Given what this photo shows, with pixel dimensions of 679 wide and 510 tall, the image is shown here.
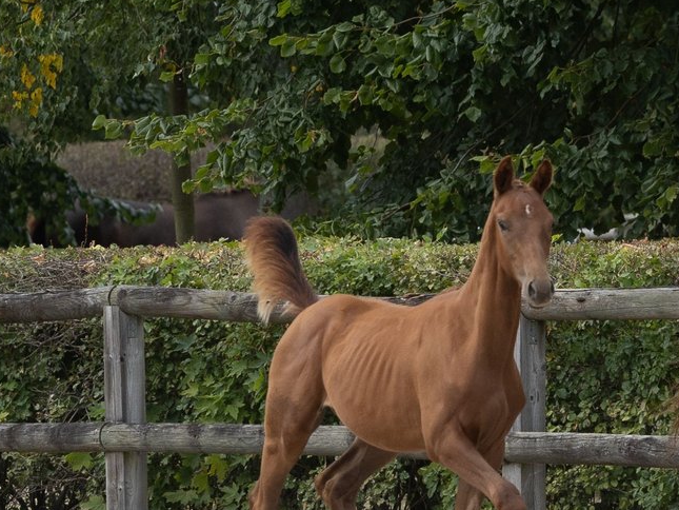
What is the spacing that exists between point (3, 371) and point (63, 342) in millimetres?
426

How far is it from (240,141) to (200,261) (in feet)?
21.7

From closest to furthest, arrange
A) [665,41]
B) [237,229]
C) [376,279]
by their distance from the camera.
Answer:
[376,279]
[665,41]
[237,229]

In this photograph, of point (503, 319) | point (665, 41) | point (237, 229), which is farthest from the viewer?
point (237, 229)

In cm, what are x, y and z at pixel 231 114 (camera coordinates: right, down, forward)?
(-86, -111, 2222)

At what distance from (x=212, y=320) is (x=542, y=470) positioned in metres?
2.30

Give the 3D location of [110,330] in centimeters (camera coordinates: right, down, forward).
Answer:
(-124, 41, 1513)

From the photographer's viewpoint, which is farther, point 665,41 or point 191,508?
point 665,41

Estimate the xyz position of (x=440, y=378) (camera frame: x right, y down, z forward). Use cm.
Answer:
(38, 46, 1053)

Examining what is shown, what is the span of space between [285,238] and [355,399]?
152 centimetres

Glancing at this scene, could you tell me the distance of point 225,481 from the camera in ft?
51.3

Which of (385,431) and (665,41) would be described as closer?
(385,431)

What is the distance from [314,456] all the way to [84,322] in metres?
1.80

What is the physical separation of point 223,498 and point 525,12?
18.7 ft

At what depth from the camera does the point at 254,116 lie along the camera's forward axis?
2340 centimetres

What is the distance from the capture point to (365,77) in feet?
68.6

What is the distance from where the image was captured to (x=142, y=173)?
156 feet

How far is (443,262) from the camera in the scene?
47.2 feet

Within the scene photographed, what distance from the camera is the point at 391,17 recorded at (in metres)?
21.9

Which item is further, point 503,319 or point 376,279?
point 376,279

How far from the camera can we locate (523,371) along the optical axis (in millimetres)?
14095

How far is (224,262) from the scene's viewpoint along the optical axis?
15.3 meters

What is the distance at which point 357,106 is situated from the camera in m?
22.0
